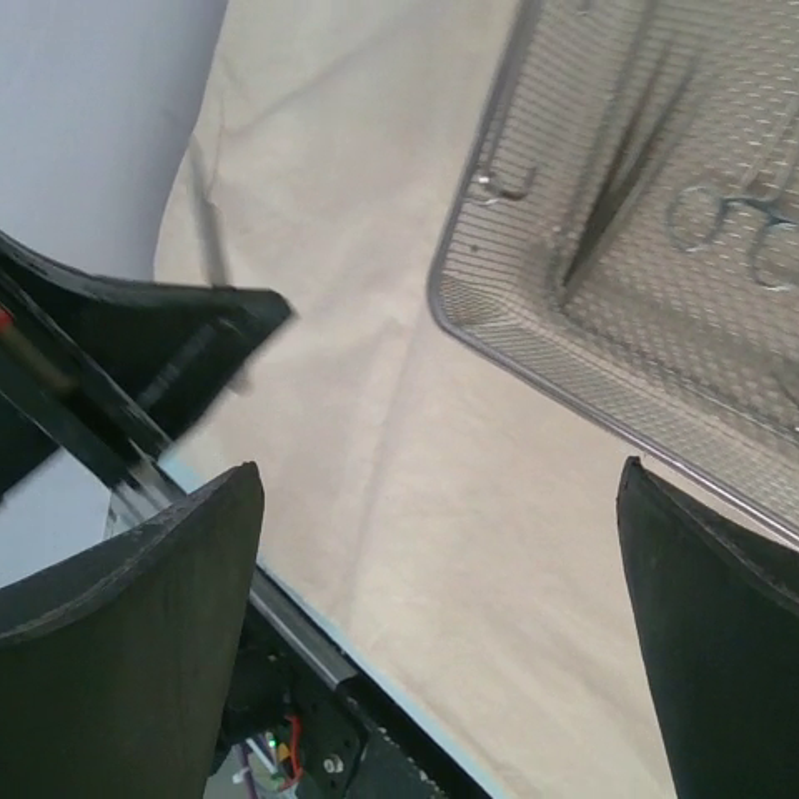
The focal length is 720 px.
<question>Please say whether the scissors at <779, 228> lies to the right of the robot's hand.</question>
<answer>Yes.</answer>
<question>Distance, please: fingertips to the beige cloth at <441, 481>. Answer in centimeters. Just the number.</question>
<answer>31</answer>
<question>Work out how far the scissors at <779, 228> is from the camera's viewpoint. Answer in centimeters. Just the number.</question>
<answer>32</answer>
